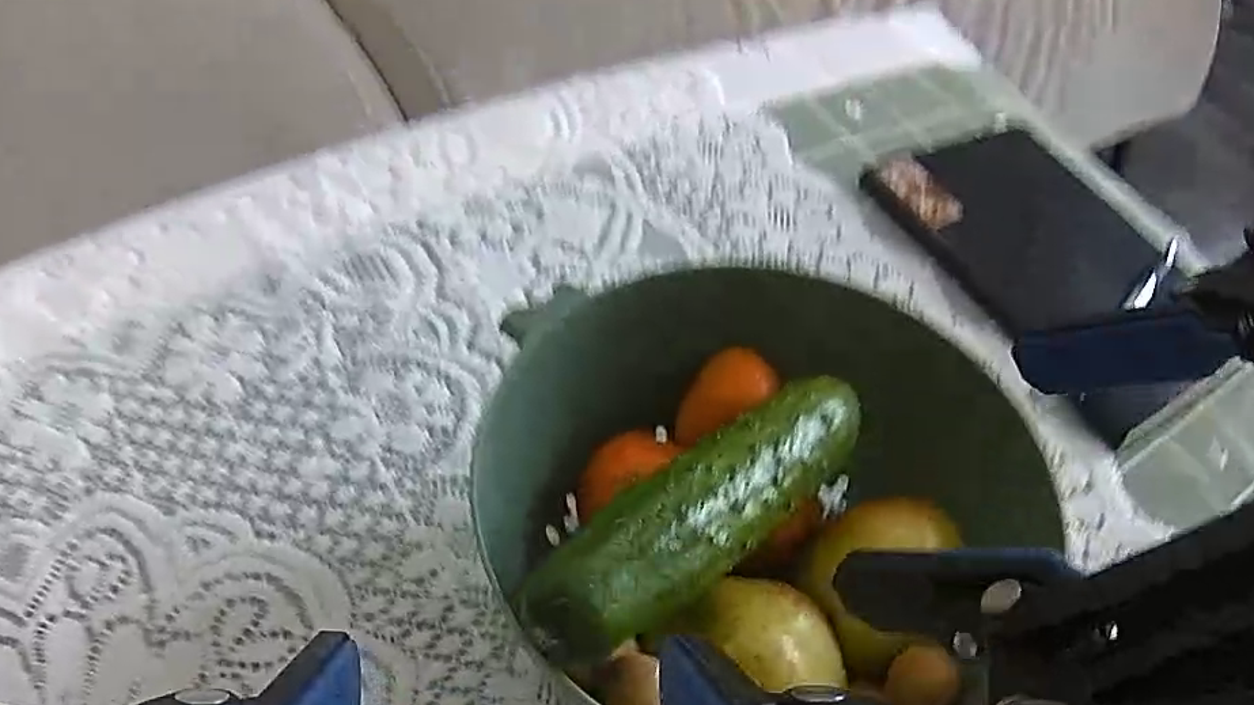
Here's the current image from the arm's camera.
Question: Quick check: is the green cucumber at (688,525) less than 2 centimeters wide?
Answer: No

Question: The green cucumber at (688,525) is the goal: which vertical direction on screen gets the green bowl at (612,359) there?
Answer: down

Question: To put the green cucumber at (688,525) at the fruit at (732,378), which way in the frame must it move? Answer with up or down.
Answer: up

